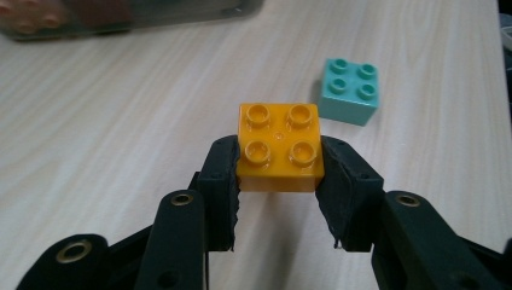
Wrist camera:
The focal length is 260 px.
Query: open gripper how much for the teal four-stud brick at [350, 91]?
[A] 1.3in
[B] 0.6in
[C] 0.2in
[D] 0.3in
Result: [A] 1.3in
Query: i need the depth for the orange four-stud brick at [278, 148]
[A] 1.8in
[B] 17.1in
[C] 3.8in
[D] 8.1in
Result: [C] 3.8in
Query: Please tell me the depth of the teal four-stud brick at [350, 91] as seen from the camera.
[A] 9.2in
[B] 5.8in
Result: [B] 5.8in
